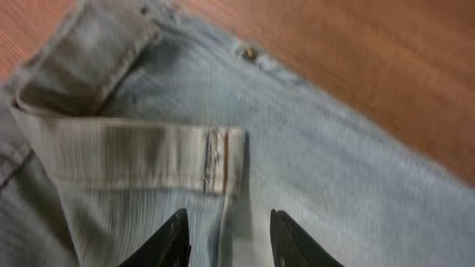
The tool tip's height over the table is 0.07 meters.
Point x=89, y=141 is 0.05 meters above the table.
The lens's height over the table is 0.16 meters.
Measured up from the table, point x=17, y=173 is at 0.02 meters.
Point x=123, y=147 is 0.04 meters above the table.
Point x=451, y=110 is 0.00 meters above the table.
